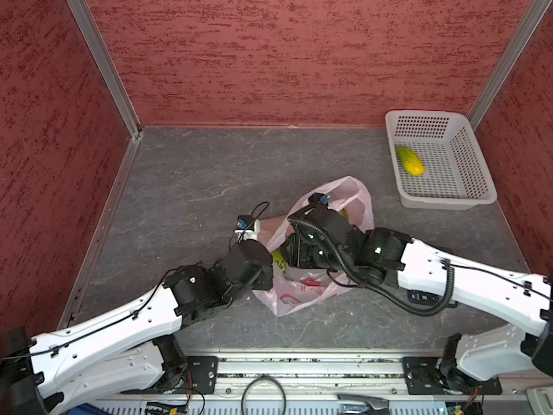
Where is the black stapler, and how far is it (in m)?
(354, 408), 0.697 m
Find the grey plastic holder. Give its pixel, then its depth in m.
(546, 401), 0.697 m
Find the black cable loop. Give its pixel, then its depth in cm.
(253, 380), 73.6 cm
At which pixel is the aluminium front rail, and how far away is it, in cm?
(280, 387), 73.1 cm
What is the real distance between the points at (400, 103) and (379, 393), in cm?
84.6
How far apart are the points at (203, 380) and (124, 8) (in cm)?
93.4
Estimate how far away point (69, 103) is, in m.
0.900
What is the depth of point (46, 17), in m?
0.824
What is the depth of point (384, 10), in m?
0.935
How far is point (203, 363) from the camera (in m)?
0.761
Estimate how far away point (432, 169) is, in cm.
112.2
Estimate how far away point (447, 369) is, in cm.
65.9
